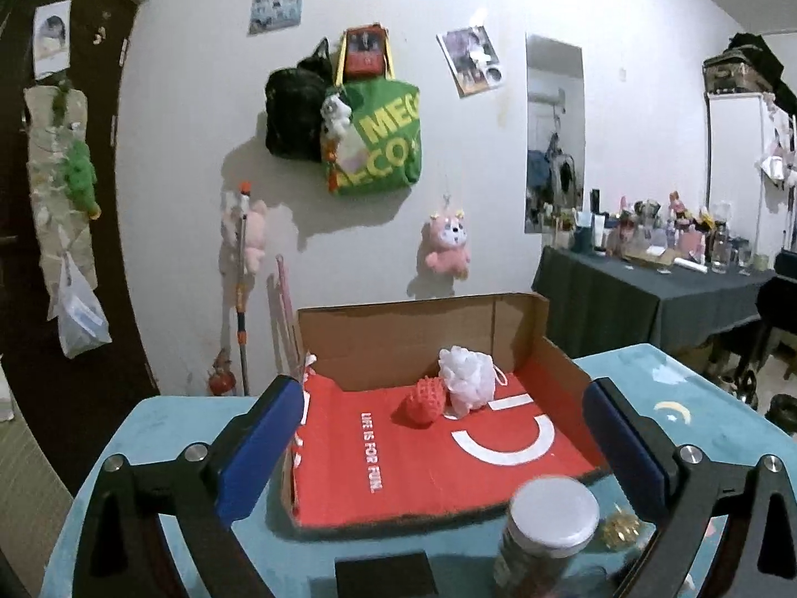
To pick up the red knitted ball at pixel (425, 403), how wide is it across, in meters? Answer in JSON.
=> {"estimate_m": 0.052}
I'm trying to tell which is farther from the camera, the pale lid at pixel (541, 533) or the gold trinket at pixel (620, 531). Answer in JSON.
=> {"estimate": "gold trinket"}
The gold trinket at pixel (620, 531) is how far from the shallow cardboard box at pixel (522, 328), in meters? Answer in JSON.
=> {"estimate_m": 0.342}
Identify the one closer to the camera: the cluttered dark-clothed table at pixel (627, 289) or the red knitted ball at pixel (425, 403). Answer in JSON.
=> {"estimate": "red knitted ball"}
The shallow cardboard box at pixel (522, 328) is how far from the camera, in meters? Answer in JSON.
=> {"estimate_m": 0.520}
